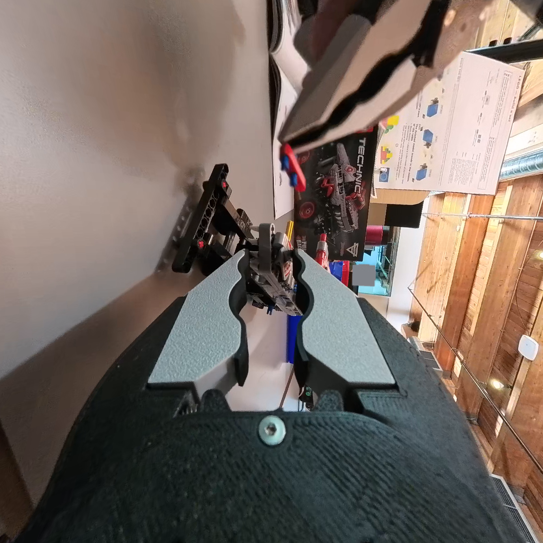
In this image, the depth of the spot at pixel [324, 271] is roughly 11.0 cm.
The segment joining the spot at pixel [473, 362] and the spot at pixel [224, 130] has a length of 567.2 cm.
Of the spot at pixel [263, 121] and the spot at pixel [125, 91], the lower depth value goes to the spot at pixel [125, 91].
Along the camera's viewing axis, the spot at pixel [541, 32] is 311.4 cm out.
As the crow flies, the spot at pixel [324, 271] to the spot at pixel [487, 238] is 609.2 cm.
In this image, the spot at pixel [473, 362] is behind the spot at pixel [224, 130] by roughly 393.3 cm.
